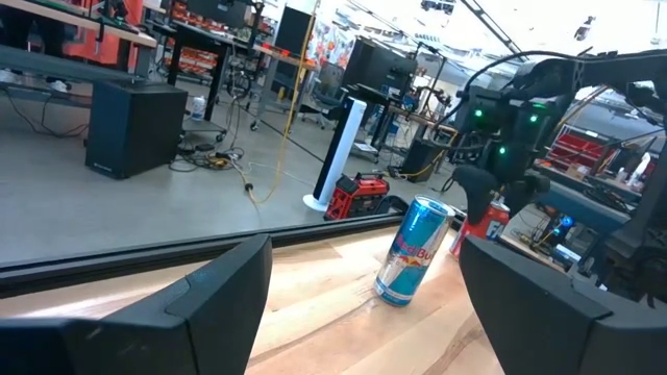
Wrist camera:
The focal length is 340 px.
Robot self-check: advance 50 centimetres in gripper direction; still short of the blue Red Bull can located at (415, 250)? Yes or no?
no
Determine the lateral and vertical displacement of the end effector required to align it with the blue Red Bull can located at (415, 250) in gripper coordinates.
right by 8.0 centimetres / down by 14.1 centimetres
